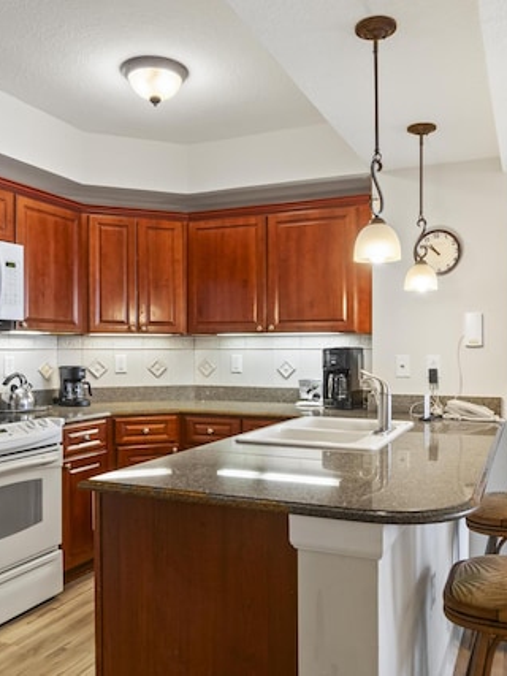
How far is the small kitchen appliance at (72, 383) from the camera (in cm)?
364.1
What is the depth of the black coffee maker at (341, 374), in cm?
342.8
